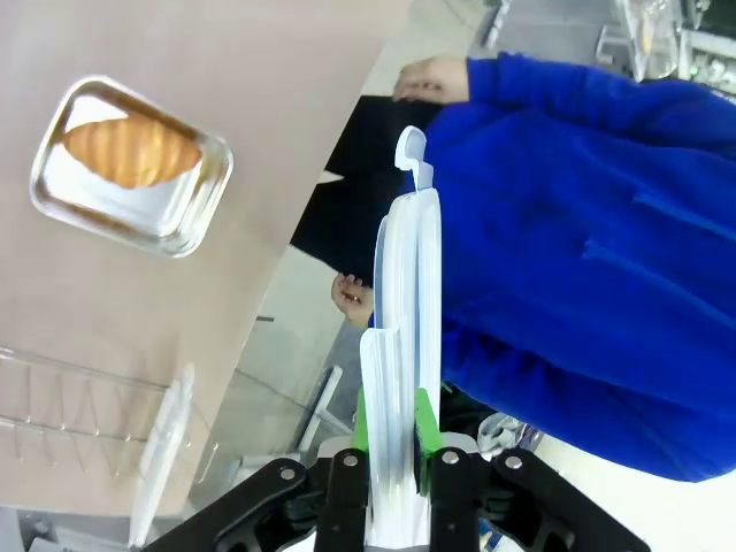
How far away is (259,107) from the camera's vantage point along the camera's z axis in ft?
1.442

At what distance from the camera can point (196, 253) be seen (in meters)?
0.451

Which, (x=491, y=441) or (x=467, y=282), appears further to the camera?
(x=491, y=441)

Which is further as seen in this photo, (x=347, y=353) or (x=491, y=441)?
(x=347, y=353)

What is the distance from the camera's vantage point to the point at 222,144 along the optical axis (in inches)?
14.66

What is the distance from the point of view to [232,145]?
17.17 inches

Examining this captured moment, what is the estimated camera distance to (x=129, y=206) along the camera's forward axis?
37.8cm

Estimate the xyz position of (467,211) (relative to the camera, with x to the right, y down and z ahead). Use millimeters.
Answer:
(108, -82, 443)

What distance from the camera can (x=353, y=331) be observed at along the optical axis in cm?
202.0

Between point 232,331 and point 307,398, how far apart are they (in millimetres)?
1530

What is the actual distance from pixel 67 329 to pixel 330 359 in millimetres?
1646

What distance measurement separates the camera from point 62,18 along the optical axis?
0.255 m

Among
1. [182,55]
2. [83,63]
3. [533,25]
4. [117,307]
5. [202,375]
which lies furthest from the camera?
[533,25]

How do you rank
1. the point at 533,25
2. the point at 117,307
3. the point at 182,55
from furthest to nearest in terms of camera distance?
the point at 533,25, the point at 117,307, the point at 182,55

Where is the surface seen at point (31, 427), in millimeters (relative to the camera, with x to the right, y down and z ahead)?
(-397, 166, 355)

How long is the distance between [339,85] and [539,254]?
1.079 ft

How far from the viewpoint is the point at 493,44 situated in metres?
2.045

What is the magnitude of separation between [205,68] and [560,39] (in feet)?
7.850

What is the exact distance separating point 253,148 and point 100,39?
0.220 meters

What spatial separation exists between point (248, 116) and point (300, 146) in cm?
8.1

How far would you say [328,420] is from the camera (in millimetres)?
2010

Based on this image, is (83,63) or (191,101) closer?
(83,63)

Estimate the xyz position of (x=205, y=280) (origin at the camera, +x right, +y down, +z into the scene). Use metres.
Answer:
(-0.194, -0.007, 0.471)
